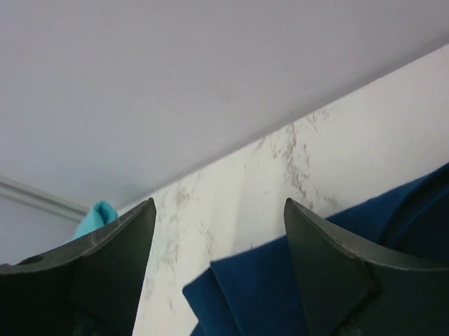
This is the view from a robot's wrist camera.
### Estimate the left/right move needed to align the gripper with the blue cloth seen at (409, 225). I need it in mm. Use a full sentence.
I need to move sideways to line up with the blue cloth seen at (409, 225), and the move is 78 mm to the right.

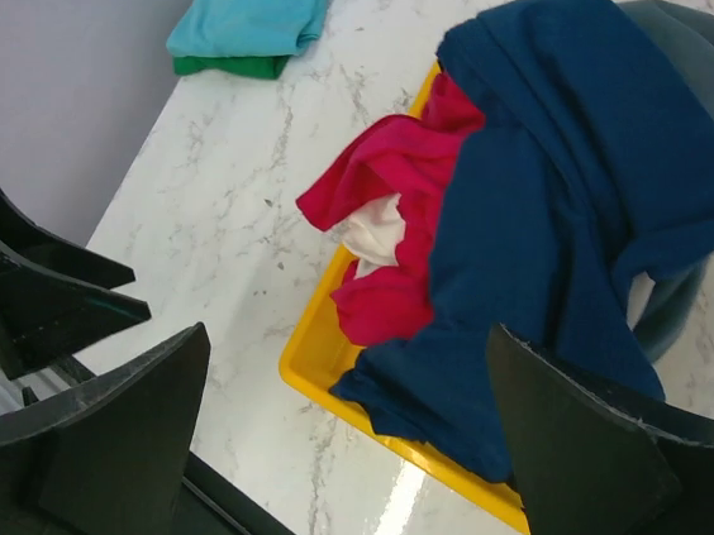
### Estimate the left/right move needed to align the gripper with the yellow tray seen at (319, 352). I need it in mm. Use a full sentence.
I need to move sideways to line up with the yellow tray seen at (319, 352), and the move is 26 mm to the left.

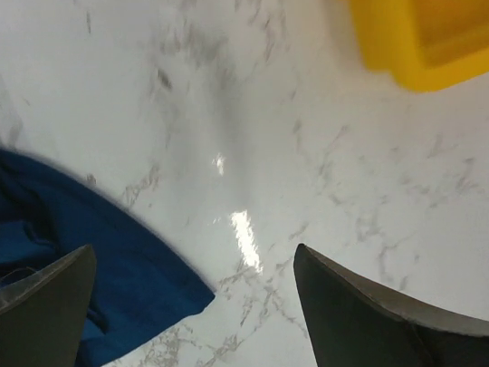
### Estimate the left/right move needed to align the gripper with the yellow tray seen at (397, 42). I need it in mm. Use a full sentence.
I need to move sideways to line up with the yellow tray seen at (397, 42), and the move is 98 mm to the right.

